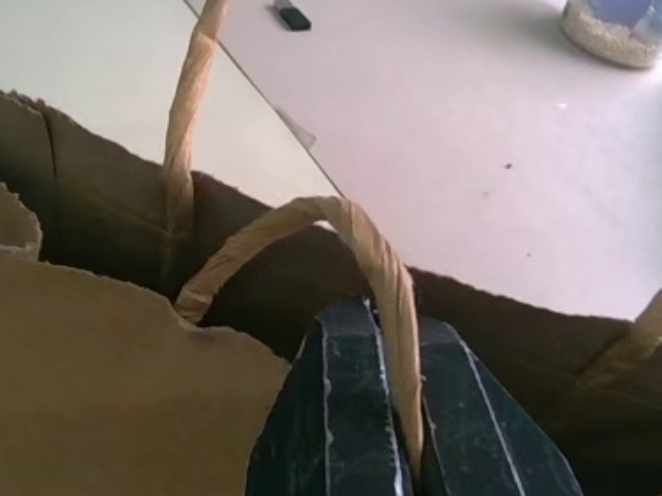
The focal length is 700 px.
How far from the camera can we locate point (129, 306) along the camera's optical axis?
0.11 m

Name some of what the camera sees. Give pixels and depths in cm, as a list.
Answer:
- handle (389, 287): 7.4 cm

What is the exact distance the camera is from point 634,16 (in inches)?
19.21

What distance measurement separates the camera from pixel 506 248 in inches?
12.69

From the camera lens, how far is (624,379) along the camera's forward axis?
0.352 ft

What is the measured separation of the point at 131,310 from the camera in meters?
0.11

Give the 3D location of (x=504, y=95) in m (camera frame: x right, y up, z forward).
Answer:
(0.109, 0.095, 0.435)

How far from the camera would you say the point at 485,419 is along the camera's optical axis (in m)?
0.07

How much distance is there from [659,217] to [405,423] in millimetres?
338

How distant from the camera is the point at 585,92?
0.46 meters

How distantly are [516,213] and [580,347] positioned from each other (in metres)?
0.24

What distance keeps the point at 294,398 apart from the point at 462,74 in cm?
40.0

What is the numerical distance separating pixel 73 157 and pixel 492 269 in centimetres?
22.3

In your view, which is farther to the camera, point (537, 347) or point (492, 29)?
point (492, 29)

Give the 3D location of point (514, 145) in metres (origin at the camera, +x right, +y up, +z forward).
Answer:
(0.104, 0.058, 0.392)

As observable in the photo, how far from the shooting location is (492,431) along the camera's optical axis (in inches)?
2.66

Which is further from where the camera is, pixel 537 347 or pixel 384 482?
pixel 537 347

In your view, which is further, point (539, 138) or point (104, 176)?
point (539, 138)
